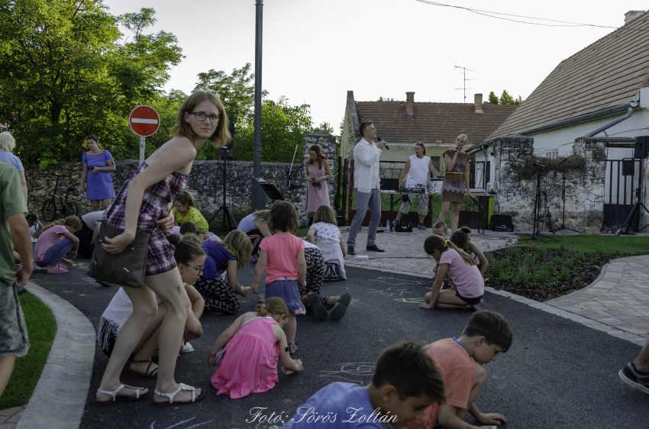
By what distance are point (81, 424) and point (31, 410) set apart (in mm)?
291

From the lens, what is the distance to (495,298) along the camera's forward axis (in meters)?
6.26

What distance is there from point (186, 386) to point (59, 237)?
5.04 meters

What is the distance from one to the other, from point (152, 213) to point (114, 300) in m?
1.28

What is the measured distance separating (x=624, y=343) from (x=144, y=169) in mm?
4244

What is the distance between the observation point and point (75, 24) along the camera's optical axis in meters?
18.5

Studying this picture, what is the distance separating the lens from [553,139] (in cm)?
2011

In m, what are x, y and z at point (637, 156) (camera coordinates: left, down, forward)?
(-7.86, -1.46, 12.88)

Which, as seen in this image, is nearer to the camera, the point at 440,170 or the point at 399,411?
the point at 399,411

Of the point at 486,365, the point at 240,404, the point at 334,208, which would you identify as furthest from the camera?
the point at 334,208

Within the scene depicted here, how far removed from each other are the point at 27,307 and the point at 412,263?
5.76 meters

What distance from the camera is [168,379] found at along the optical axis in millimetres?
3059

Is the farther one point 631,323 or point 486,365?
point 631,323

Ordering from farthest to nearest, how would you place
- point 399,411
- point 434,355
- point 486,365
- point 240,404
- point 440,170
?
1. point 440,170
2. point 486,365
3. point 240,404
4. point 434,355
5. point 399,411

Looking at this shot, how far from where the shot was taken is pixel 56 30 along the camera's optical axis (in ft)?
56.7

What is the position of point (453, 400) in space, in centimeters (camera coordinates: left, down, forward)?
(-66, 96, 265)

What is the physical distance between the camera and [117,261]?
274 centimetres

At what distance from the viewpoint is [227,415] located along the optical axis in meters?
3.01

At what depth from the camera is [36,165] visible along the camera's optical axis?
17.9m

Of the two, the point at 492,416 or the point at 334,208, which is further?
the point at 334,208

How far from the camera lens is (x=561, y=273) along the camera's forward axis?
7.26 meters

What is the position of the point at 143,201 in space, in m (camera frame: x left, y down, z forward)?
(0.99, -0.07, 2.82)

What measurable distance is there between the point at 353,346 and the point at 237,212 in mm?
10195
